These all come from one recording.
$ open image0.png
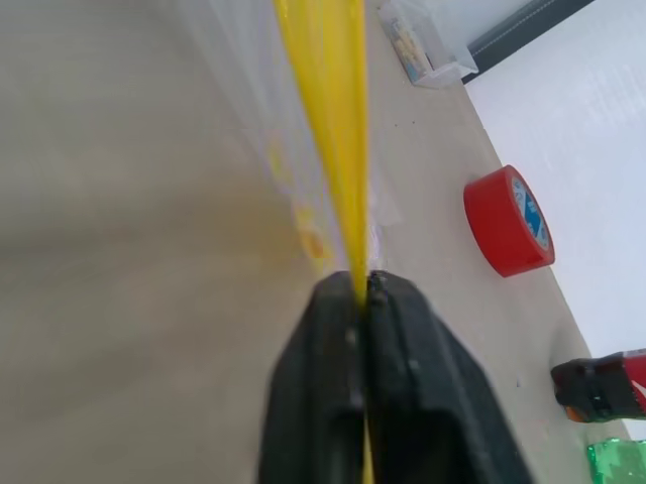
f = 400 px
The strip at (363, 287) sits 3.2 inches from the camera.
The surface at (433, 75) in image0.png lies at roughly 15.6 inches from the camera.
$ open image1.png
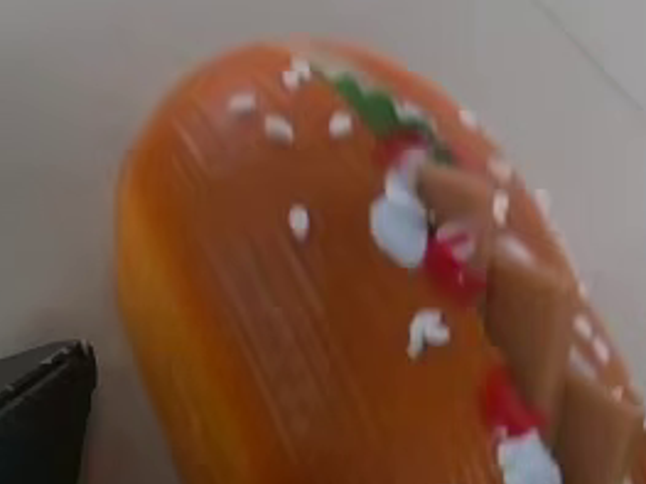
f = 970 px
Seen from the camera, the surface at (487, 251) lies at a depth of 3.5 inches.
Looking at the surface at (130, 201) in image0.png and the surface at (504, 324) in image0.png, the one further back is the surface at (504, 324) in image0.png.
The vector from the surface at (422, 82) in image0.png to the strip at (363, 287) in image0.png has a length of 15.1 inches.
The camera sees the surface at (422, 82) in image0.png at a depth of 16.1 inches.
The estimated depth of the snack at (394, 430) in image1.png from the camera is 3.2 inches.
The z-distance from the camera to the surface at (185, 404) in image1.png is 3.5 inches.
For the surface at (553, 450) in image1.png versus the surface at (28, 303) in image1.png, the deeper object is the surface at (28, 303) in image1.png.
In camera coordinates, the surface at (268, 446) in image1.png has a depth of 3.3 inches.
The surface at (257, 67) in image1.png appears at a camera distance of 3.8 inches.
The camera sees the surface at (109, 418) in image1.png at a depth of 4.0 inches.
